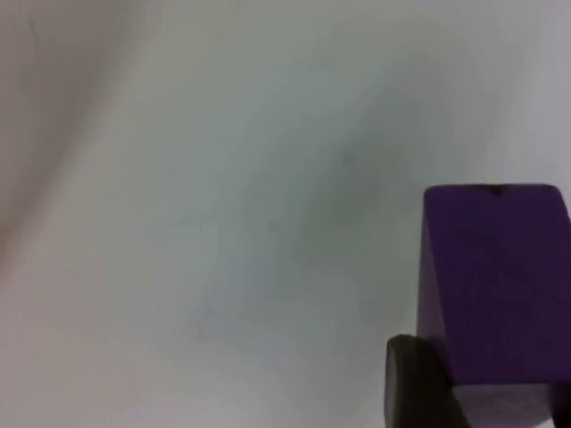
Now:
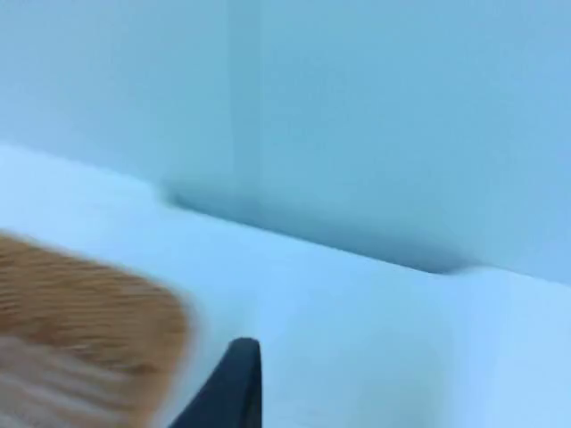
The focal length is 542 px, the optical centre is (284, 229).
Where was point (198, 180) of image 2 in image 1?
out of view
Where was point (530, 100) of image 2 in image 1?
out of view
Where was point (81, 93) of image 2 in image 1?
out of view
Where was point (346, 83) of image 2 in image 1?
out of view
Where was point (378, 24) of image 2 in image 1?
out of view
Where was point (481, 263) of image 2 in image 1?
out of view
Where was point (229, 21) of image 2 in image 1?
out of view
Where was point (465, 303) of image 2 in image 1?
out of view
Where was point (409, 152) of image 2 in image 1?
out of view
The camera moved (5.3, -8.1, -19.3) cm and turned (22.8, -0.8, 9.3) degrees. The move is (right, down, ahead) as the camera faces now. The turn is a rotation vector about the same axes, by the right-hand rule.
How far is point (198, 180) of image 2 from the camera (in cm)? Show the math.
In image 1: out of view, so can't triangulate
Depth by eye: about 68.4 cm
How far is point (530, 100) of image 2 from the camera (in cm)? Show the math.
In image 1: out of view, so can't triangulate
Depth by eye: about 44.4 cm
